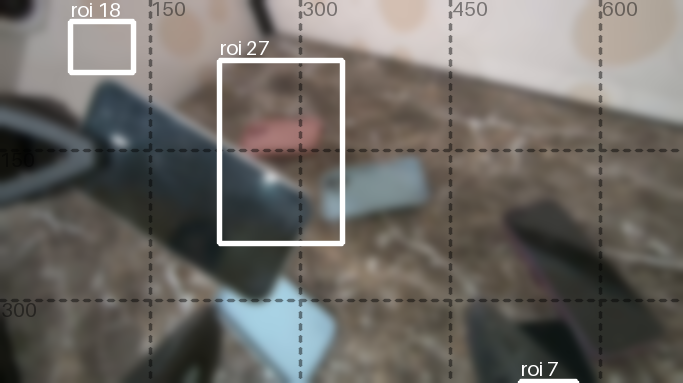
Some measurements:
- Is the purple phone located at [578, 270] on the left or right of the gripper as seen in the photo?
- right
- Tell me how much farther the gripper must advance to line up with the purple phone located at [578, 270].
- 150 mm
